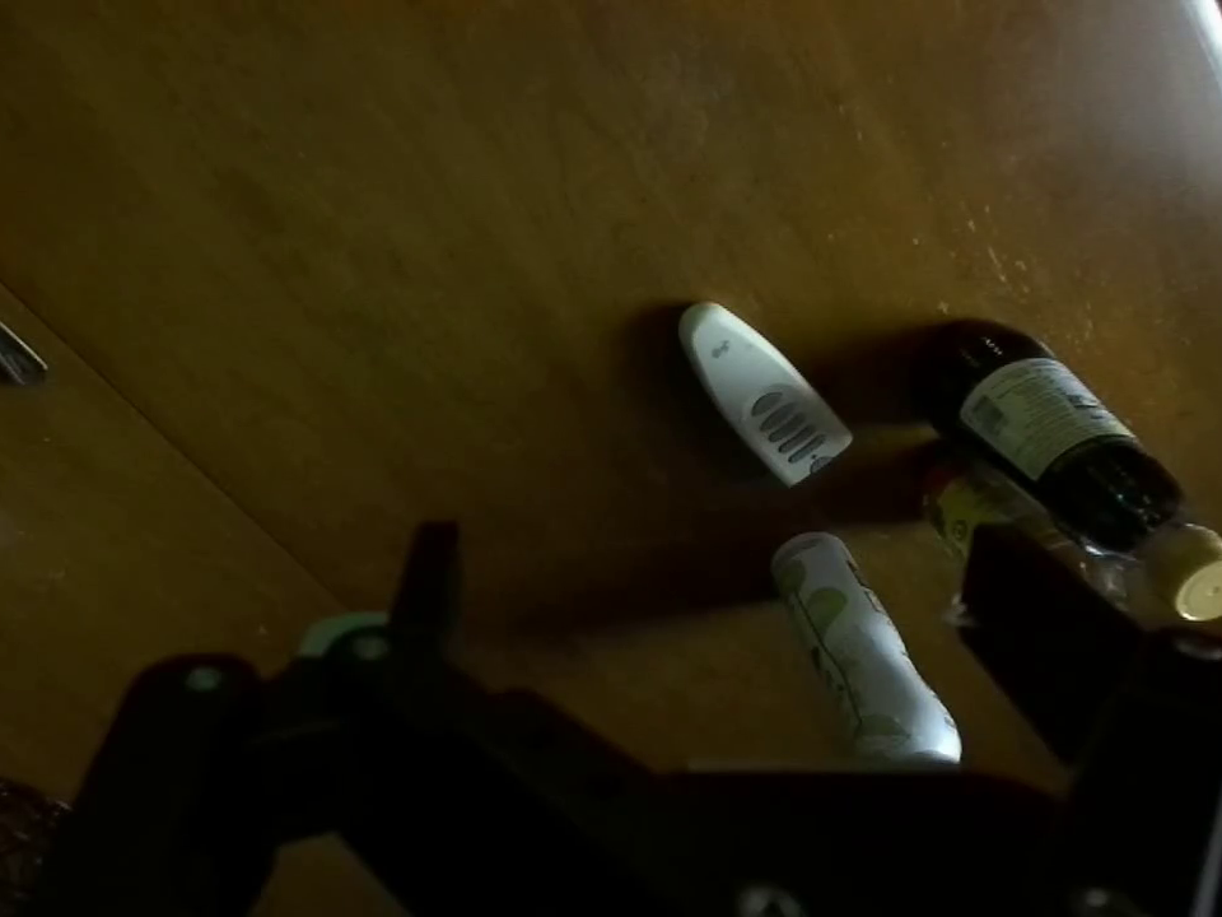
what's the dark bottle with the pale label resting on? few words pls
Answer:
a brown wooden surface
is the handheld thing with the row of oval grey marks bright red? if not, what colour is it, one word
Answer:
White
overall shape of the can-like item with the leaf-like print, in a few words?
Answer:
a long cylinder
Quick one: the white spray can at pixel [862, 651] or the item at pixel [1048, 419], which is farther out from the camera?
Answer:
The white spray can.
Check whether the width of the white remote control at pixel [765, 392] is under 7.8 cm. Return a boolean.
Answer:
True
